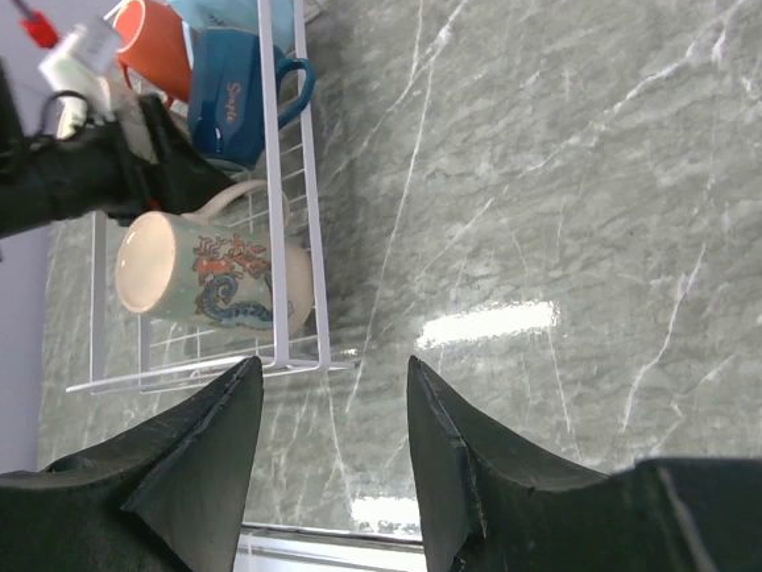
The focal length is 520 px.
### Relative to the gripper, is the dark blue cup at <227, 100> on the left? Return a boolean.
True

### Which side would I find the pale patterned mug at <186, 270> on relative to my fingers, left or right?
Left, as far as I can tell.

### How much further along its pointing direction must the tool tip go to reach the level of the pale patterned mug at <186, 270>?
16.6 cm along the approach axis.

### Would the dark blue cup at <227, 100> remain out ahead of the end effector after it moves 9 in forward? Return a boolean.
True

